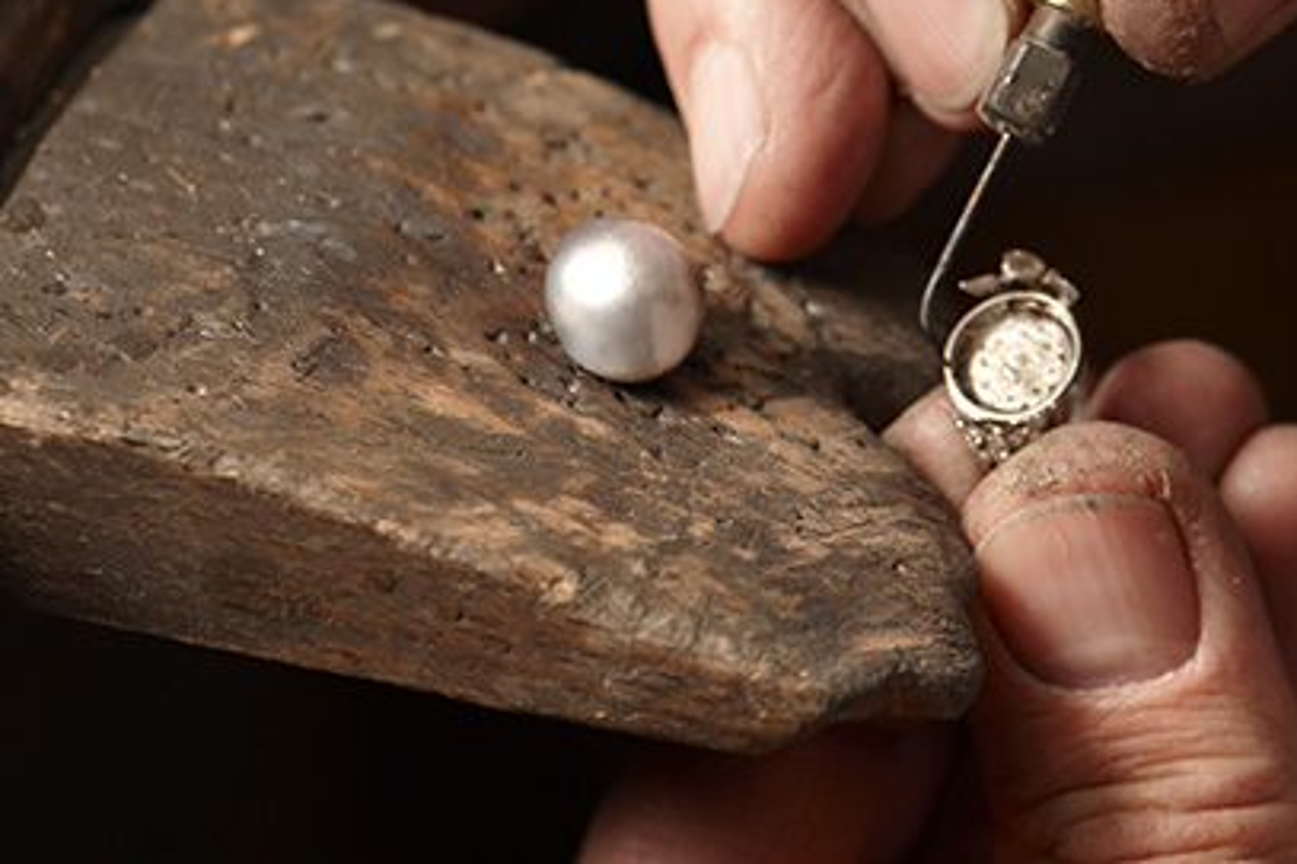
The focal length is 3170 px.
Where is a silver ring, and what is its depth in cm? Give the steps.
Position in the image: (1014, 358)
Endpoints: (995, 463), (1034, 256)
Size in pixels = sqrt((1034 - 995)^2 + (463 - 256)^2) = 211 px
Physical size ≈ 1.7 cm
Distance = focal length * physical size / size in pixels = 3170 * 1.7 / 211 = 25.5 cm
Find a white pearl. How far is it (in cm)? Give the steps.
Position in the image: (623, 298)
Endpoints: (584, 224), (661, 374)
Size in pixels = sqrt((661 - 584)^2 + (374 - 224)^2) = 169 px
Physical size ≈ 1.3 cm
Distance = focal length * physical size / size in pixels = 3170 * 1.3 / 169 = 24.4 cm
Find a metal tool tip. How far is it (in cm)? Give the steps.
Position in the image: (954, 247)
Endpoints: (925, 336), (1002, 135)
Size in pixels = sqrt((1002 - 925)^2 + (336 - 135)^2) = 215 px
Physical size ≈ 1.8 cm
Distance = focal length * physical size / size in pixels = 3170 * 1.8 / 215 = 26.5 cm
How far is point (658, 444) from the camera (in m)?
0.24
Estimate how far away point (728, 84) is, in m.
0.27
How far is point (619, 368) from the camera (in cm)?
23.8
